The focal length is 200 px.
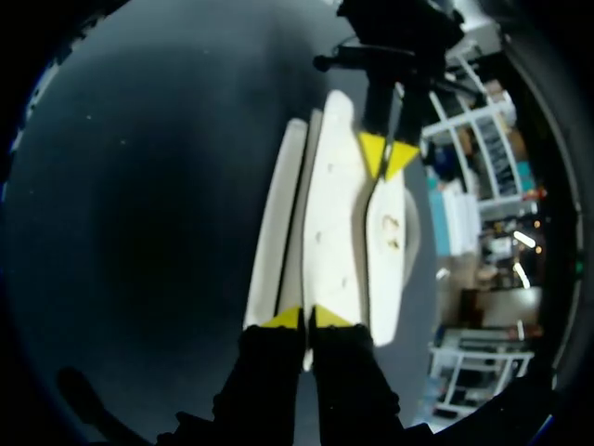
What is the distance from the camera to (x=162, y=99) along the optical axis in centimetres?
10.1

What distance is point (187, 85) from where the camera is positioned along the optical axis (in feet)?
0.371

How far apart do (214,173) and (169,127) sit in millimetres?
55

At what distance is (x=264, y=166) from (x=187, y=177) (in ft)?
0.205

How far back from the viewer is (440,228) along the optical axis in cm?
137.1

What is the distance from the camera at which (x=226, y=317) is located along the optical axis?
12.1cm

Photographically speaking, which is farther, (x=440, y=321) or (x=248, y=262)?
(x=440, y=321)

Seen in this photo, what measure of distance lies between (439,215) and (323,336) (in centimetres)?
168.5

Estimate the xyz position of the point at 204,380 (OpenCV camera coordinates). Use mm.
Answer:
(-75, 109, 100)

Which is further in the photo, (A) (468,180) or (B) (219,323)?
(A) (468,180)

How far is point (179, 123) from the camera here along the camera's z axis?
112 millimetres

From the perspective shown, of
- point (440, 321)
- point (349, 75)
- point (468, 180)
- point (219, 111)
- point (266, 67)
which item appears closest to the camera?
point (219, 111)

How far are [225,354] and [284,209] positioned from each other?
0.118 metres

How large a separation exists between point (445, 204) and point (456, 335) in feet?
7.429

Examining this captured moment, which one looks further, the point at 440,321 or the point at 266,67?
the point at 440,321

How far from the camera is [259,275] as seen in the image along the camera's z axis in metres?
0.134

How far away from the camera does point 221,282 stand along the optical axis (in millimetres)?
123

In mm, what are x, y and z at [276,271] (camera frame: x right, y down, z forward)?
(-22, 28, 136)

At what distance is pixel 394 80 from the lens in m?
0.111

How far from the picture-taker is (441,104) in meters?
2.266

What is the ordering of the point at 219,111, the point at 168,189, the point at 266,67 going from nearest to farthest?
the point at 168,189, the point at 219,111, the point at 266,67

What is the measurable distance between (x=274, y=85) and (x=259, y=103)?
4.0 cm

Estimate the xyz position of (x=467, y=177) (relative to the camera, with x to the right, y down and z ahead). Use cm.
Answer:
(204.0, -69.3, 182.9)
